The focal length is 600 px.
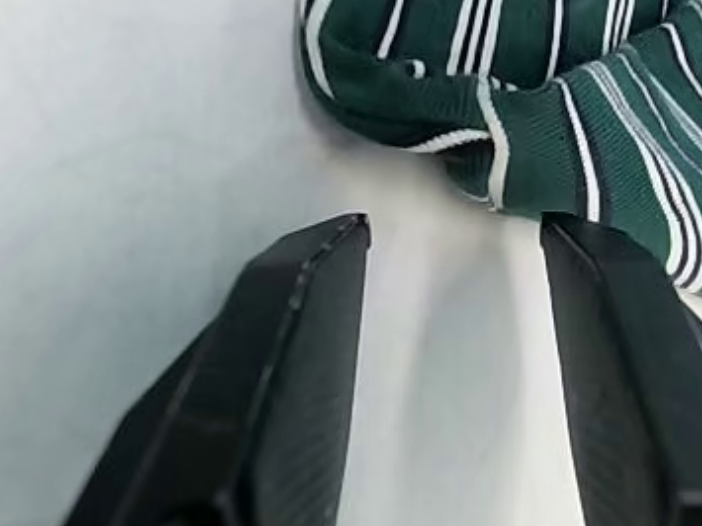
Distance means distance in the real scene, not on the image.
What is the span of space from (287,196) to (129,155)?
25 mm

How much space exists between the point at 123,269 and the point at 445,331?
5.6 cm

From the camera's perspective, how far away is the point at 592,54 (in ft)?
0.439

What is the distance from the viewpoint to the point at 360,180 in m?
0.111

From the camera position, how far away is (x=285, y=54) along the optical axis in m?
0.111

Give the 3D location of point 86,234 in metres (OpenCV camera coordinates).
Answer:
(-0.038, -0.004, 0.092)

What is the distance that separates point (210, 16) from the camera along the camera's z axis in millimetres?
107

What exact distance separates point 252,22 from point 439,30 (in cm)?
3.7

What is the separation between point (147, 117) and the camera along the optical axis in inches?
3.91

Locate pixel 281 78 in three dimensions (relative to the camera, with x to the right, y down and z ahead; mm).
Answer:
(-12, -34, 109)

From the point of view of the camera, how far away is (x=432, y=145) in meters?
0.108

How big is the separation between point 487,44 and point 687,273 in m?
0.066

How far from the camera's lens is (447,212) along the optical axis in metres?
0.118

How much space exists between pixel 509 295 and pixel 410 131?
4.0 cm

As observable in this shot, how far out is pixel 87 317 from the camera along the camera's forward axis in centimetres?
9.0

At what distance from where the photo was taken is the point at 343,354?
88 millimetres

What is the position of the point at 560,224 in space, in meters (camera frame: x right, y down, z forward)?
(0.032, -0.006, 0.089)

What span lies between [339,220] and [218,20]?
0.044m
